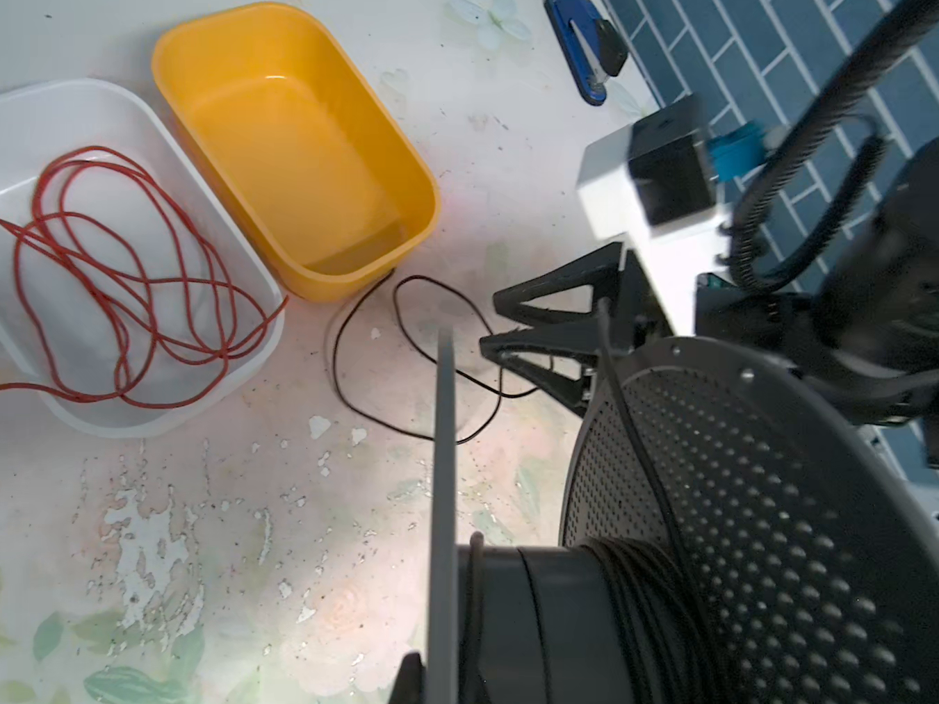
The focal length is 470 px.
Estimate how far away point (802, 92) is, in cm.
59.0
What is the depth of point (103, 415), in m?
0.31
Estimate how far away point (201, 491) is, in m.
0.37
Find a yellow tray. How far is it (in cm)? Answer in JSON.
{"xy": [306, 158], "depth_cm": 46.5}
